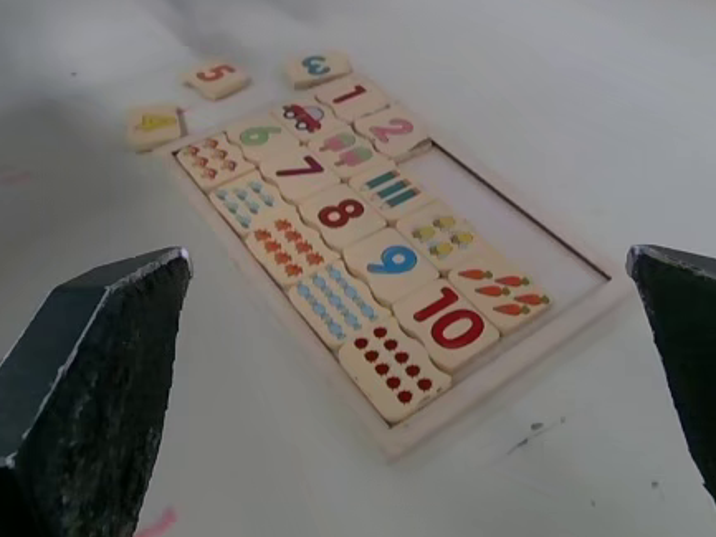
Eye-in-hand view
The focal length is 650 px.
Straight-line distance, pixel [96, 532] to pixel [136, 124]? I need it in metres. 0.302 m.
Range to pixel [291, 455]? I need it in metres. 0.215 m.
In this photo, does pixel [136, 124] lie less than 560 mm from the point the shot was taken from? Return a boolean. True
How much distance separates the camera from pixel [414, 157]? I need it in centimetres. 31.6 cm.
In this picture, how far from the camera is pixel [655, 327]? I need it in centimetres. 9.7 cm.
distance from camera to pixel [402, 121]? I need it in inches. 13.1 in.
